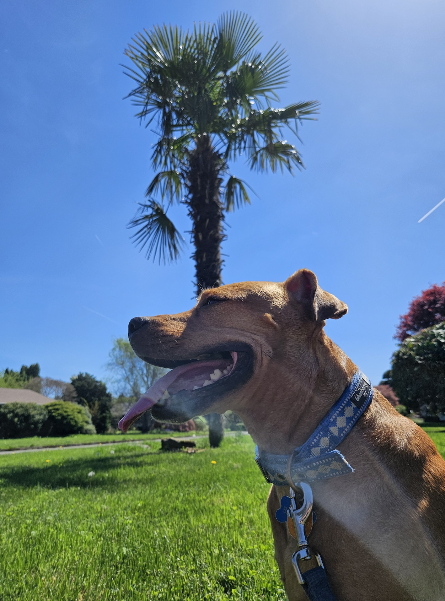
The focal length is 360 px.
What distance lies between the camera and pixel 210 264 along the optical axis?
8.81 meters

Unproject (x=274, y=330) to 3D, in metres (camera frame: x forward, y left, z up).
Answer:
(1.94, -0.28, -0.16)

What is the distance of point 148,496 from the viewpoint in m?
4.69

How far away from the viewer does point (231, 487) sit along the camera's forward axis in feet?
16.4

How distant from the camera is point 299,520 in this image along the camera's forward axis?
5.00 feet

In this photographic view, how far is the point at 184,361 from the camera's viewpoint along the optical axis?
6.89 ft

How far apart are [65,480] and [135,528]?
3333 millimetres

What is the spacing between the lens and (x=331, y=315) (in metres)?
1.82

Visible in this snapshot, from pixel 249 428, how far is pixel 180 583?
53.6 inches

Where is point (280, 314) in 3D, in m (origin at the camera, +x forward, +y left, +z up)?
(1.99, -0.32, -0.08)

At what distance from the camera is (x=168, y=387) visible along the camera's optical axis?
200cm

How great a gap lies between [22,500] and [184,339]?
4.63m

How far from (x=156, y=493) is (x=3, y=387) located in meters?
44.5

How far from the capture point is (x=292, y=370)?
180 cm

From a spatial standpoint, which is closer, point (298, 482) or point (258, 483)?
point (298, 482)

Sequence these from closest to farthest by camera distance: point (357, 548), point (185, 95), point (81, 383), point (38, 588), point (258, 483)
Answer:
point (357, 548), point (38, 588), point (258, 483), point (185, 95), point (81, 383)

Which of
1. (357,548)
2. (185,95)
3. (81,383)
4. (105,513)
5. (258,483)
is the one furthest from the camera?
(81,383)

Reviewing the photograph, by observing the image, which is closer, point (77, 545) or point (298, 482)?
point (298, 482)

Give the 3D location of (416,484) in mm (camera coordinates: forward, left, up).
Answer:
(1590, -865, -822)

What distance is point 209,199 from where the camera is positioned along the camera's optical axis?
29.6 ft

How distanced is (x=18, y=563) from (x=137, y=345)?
2.15 metres

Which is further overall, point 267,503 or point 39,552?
point 39,552

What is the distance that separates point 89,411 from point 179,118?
90.6ft
